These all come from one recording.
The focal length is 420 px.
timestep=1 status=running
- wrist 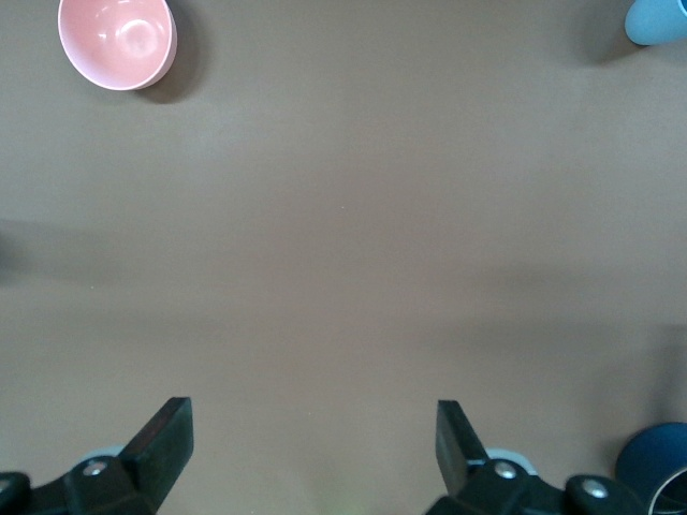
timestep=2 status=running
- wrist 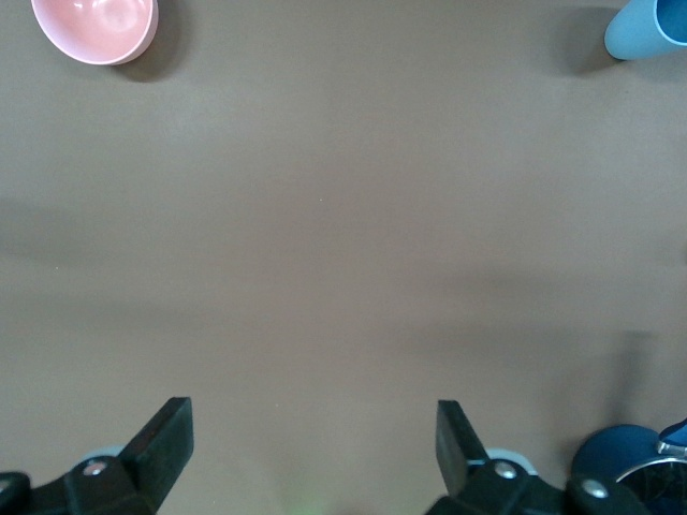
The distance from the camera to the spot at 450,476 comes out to 13 cm.
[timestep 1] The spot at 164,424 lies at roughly 13 cm from the camera.
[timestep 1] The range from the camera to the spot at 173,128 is 55 cm.
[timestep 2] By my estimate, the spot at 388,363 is 61 cm from the camera.
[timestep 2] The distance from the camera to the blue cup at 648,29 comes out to 44 cm.
